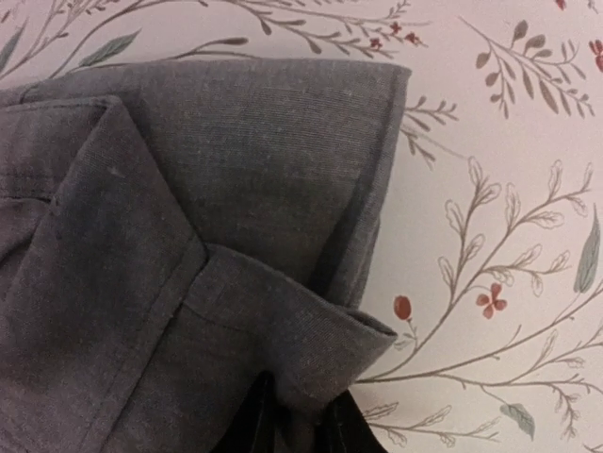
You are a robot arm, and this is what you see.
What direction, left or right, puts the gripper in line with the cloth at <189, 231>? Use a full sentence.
For alignment with the cloth at <189, 231>, the direction of travel is left.

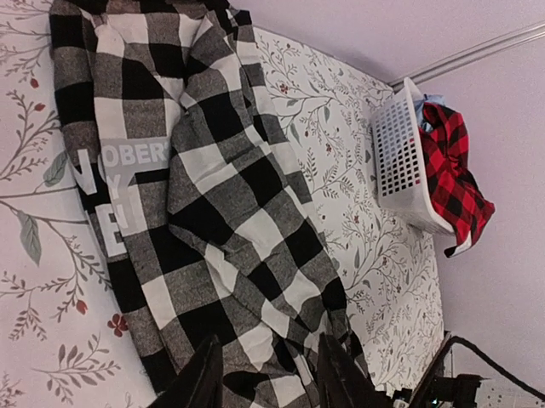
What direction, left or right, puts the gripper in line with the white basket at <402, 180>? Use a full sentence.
For alignment with the white basket at <402, 180>, the direction of travel is right.

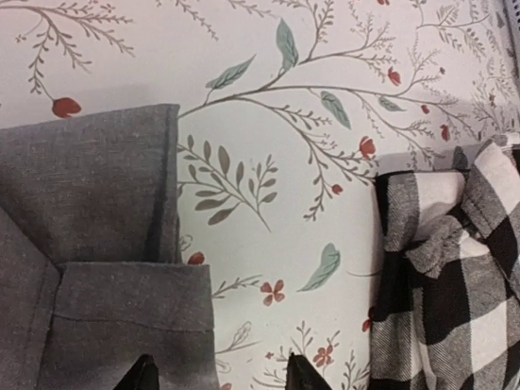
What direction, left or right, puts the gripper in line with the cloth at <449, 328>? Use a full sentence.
For alignment with the cloth at <449, 328>, the direction of travel is right.

